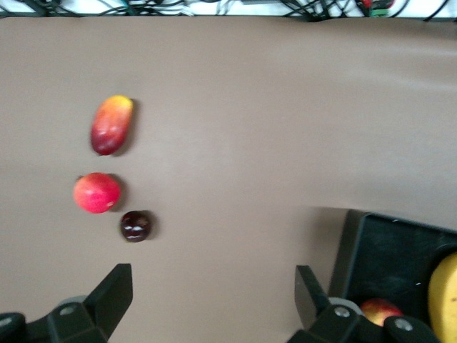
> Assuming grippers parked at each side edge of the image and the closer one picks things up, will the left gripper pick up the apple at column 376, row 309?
no
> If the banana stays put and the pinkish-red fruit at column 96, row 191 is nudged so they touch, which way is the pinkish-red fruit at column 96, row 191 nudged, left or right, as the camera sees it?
right
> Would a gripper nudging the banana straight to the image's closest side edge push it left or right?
right
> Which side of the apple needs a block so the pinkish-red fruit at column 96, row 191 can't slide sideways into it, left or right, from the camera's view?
left
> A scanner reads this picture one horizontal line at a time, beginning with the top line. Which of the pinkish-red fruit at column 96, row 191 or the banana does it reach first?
the pinkish-red fruit
